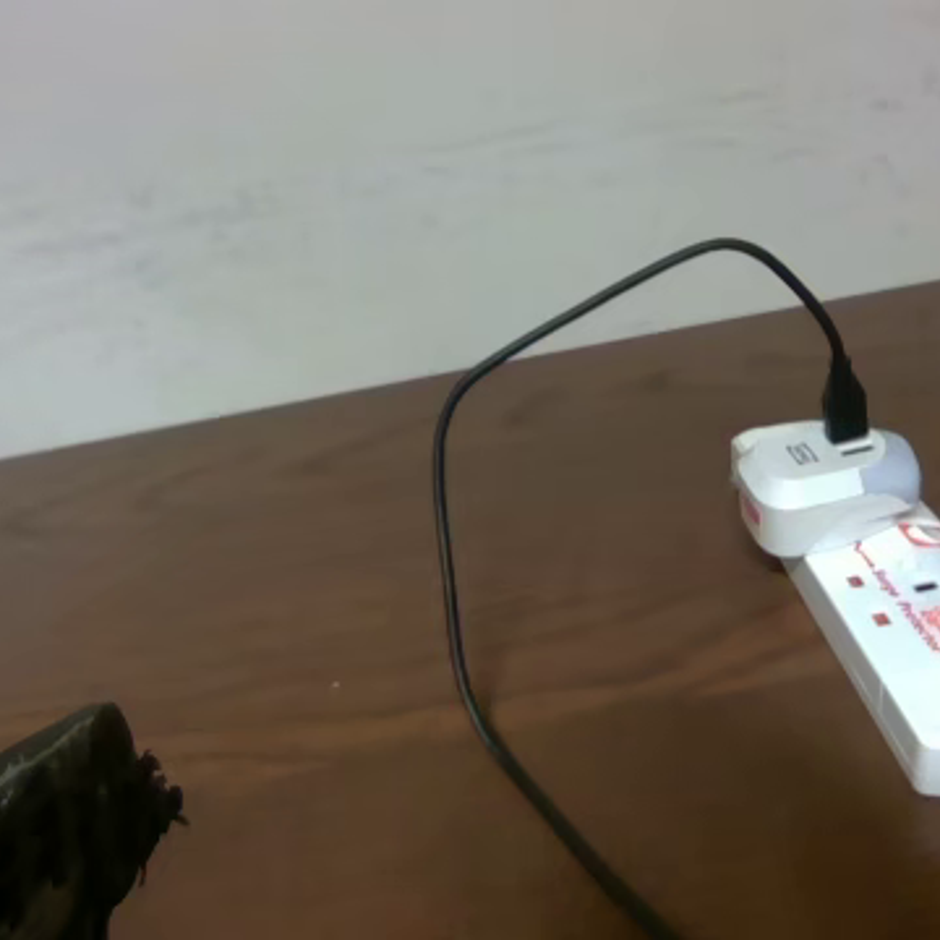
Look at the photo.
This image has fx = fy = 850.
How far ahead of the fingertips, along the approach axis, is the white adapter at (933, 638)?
6.8 in.
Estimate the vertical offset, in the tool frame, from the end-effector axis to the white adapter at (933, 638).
It's 4.2 in down in the gripper's frame.
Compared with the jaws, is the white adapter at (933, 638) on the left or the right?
I'm going with right.
